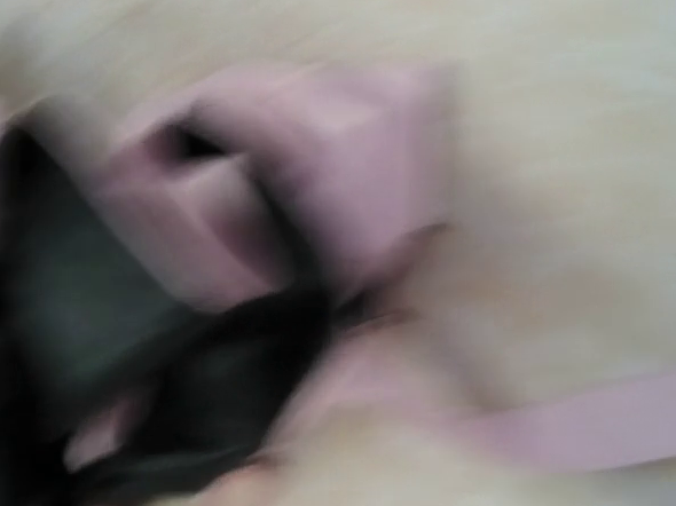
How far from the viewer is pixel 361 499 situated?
19.3cm

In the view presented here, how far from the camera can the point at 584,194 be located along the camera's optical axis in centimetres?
22.0

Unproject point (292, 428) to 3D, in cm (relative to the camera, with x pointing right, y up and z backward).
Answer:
(-1.7, -6.6, -21.2)

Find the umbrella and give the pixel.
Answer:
[307, 150]

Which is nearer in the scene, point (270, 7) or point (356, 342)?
point (356, 342)

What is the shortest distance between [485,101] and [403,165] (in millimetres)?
48

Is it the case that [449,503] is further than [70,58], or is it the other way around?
[70,58]

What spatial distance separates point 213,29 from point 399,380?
246 mm

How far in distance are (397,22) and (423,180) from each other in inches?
4.03

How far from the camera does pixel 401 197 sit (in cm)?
24.5

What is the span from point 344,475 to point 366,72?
0.619 ft

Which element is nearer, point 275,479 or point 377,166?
point 275,479

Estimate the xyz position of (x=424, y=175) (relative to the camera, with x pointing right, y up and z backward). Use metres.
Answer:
(0.037, 0.033, -0.246)

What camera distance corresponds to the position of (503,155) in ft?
0.784

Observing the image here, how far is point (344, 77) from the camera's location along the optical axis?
0.940 feet

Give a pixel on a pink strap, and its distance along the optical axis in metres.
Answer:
(594, 426), 0.182 metres

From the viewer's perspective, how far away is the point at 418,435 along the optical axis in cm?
19.8

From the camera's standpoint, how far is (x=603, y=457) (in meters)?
0.176

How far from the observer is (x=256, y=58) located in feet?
1.031
